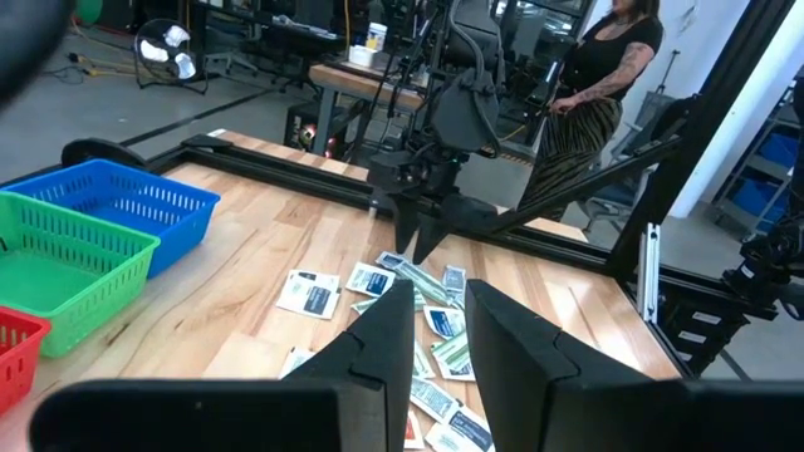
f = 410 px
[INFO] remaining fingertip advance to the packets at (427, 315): 11.7 in
